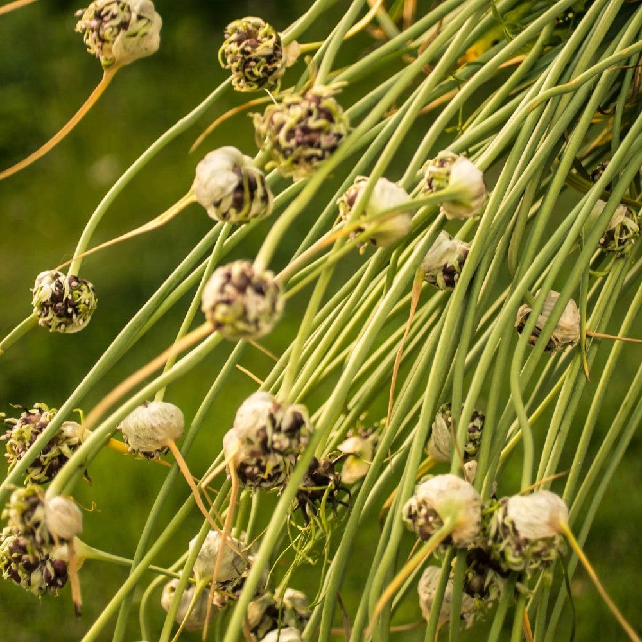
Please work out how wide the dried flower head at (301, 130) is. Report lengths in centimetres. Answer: about 3.6 centimetres
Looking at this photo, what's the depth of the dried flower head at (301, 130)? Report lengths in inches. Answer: about 19.8 inches
